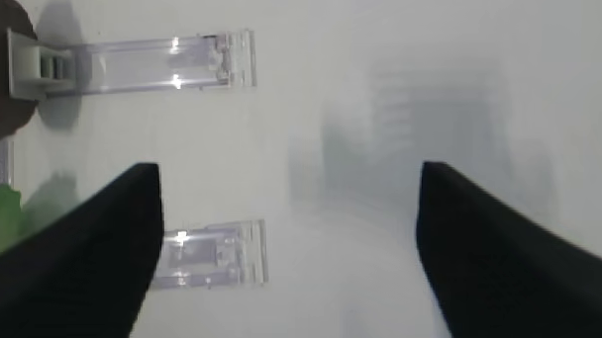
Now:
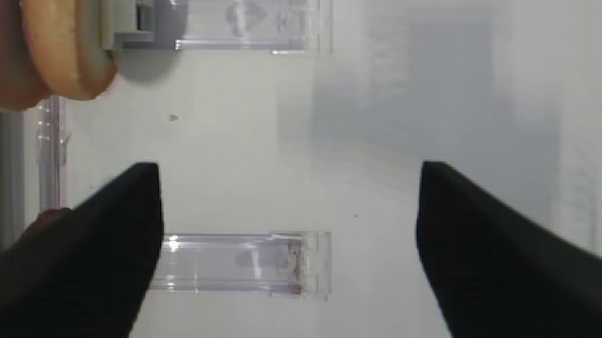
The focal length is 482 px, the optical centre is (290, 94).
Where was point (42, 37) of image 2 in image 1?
out of view
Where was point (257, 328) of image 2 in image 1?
[194, 127]
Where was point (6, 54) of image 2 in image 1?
out of view
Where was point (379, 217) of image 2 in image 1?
[300, 16]
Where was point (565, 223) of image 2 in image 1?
[469, 8]
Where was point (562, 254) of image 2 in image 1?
on the gripper
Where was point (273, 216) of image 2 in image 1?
[204, 22]
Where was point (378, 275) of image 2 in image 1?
[303, 69]
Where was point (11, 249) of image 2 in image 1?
on the gripper
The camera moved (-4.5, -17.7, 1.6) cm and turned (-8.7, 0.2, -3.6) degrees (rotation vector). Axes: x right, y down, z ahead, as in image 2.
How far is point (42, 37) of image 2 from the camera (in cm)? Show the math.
In image 1: out of view, so can't triangulate
Estimated depth ≈ 20.4 cm
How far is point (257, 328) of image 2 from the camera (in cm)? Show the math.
In image 1: (194, 127)
Lens distortion: small
Without the rotation = (194, 127) rotated by (8.7, -0.2, 3.6) degrees = (192, 48)
Shift in y = 48 - 328 = -280 px
Pixels from centre = 48 - 94 = -46 px
Depth = (focal length · move down - pixels from centre · move ahead) / shift = (482 · (-17.7) - (-46) · 1.6) / (-280) = (-8531.4 - (-73.6)) / (-280) = -8457.8 / (-280) = 30.2 cm
